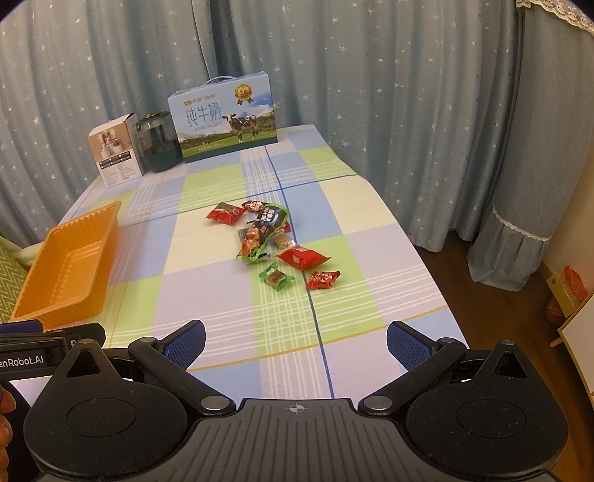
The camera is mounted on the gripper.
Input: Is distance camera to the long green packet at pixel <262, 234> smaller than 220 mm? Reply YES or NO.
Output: NO
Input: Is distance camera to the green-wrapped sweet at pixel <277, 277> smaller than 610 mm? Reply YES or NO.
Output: YES
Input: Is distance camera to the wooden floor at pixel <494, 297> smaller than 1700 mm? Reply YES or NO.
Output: YES
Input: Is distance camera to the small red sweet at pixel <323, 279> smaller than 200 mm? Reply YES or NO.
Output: NO
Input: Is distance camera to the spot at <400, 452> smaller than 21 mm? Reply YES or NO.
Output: NO
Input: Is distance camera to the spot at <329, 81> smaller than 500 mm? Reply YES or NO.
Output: NO
